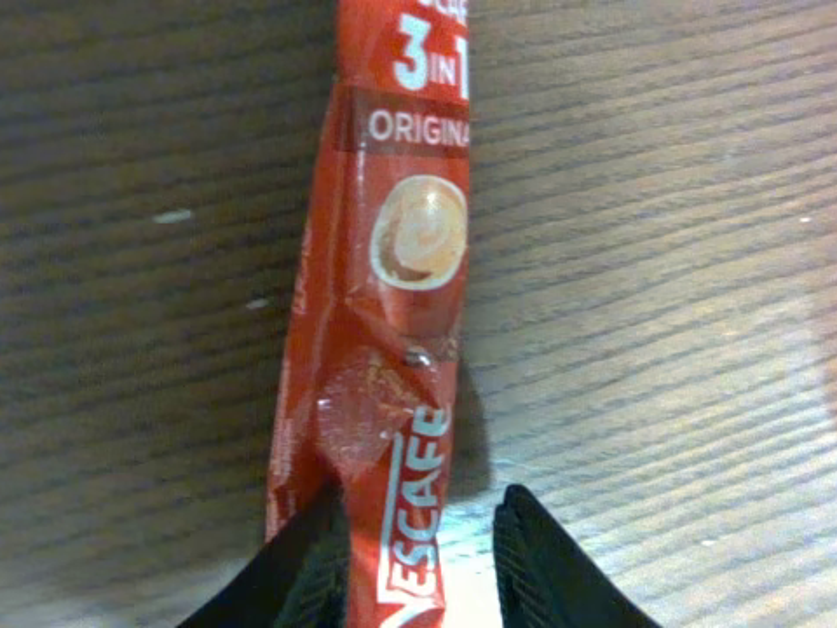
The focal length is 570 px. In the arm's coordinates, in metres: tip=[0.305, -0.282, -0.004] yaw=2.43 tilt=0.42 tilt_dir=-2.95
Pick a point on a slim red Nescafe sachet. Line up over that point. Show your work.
Slim red Nescafe sachet: at (368, 368)
Going straight down, the gripper lands at: (412, 515)
Error right in the picture ≈ -0.009 m
Error up in the picture ≈ 0.027 m
Picture right, in the arm's axes = (cos(yaw), sin(yaw)) = (cos(2.43), sin(2.43)) = (-0.757, 0.653)
Picture up, in the arm's axes = (-sin(yaw), cos(yaw)) = (-0.653, -0.757)
Move = error right * picture right + error up * picture up = -0.009 * (-0.757, 0.653) + 0.027 * (-0.653, -0.757) = (-0.011, -0.026) m
Target = tip + move = (0.305, -0.282) + (-0.011, -0.026) = (0.294, -0.308) m
Length of the move = sqrt((-0.011)^2 + (-0.026)^2) = 0.028 m
Lined up already (within 0.02 m)? 0.028 >= 0.02, so no
